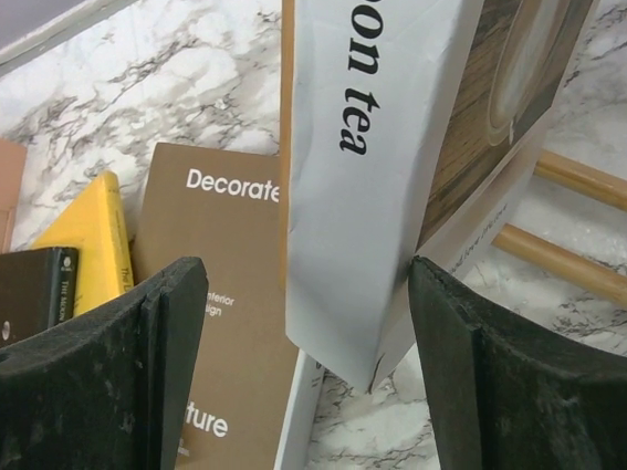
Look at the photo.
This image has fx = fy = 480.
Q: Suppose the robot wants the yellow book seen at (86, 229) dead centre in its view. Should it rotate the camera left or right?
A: left
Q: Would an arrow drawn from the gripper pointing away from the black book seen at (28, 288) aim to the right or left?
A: right
